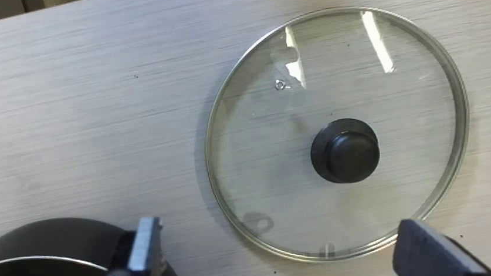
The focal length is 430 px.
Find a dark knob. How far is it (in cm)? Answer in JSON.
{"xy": [344, 152], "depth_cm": 38.8}
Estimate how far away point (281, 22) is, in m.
0.386
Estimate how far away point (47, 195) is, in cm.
43.8
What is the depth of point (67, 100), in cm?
40.7
